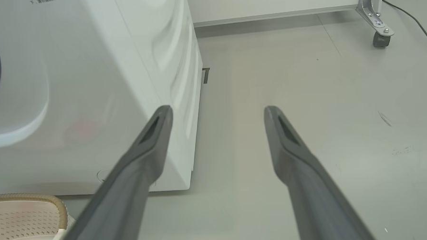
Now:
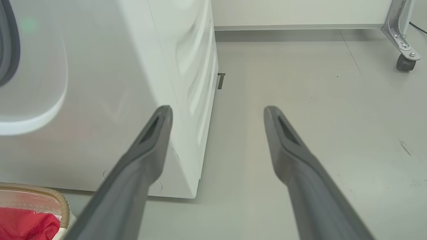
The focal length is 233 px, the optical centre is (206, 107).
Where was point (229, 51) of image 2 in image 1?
[212, 45]
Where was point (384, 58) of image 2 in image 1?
[361, 37]
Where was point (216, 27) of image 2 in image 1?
[196, 24]
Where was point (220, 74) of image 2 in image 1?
[205, 69]
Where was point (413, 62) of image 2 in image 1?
[388, 38]
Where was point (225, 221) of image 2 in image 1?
[220, 208]
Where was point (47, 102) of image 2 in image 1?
[33, 111]
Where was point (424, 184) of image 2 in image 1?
[405, 152]
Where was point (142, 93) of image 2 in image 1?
[122, 91]
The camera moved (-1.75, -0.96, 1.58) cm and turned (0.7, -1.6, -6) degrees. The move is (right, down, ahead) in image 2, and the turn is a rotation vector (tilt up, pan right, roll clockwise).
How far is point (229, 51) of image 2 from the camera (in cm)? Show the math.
Match in image 1: (212, 45)
Lens distortion: small
With the camera's turn undone = (212, 45) rotated by (-0.7, 1.6, 6) degrees = (225, 49)
Disparity in x = 225 − 229 = -4 px, too small to triangulate
Estimated depth ≈ 89.1 cm
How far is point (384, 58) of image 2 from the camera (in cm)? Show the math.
Match in image 1: (361, 37)
Lens distortion: too large to triangulate
Estimated depth ≈ 75.2 cm
